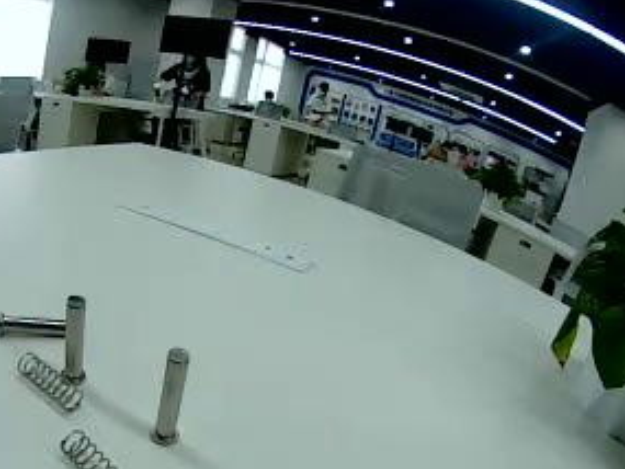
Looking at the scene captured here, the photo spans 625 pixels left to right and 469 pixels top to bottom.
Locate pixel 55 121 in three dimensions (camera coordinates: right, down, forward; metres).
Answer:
(-2.068, -1.088, 3.452)

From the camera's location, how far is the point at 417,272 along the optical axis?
2.484ft

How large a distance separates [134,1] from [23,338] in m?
6.709

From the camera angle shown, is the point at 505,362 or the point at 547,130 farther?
the point at 547,130

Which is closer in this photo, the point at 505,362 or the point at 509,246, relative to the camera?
the point at 505,362

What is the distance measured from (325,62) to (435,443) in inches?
292.72

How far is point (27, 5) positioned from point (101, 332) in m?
5.550

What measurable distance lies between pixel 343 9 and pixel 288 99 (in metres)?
1.957

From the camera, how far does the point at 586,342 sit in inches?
30.65

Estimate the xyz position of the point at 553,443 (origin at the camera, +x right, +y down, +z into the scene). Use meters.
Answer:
(0.250, 0.178, 0.378)

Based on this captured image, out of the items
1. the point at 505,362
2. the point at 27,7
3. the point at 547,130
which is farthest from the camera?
the point at 547,130

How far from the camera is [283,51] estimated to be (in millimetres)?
7115

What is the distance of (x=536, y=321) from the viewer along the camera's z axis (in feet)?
2.502

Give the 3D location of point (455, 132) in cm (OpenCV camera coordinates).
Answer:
(223.3, -165.2, 685.1)

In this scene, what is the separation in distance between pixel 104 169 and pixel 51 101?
3.275 metres

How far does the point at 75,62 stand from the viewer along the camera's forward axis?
16.427 ft

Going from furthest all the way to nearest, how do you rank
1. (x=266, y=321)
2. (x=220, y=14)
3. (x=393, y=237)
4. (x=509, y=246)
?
(x=220, y=14) > (x=509, y=246) > (x=393, y=237) > (x=266, y=321)

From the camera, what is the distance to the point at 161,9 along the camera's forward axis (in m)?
6.159

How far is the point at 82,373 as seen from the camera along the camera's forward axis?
0.259 m

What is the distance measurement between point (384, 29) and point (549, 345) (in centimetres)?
651.2

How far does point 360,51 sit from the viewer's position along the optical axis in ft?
23.087

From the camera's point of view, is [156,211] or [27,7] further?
[27,7]

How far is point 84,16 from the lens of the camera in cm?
493.9
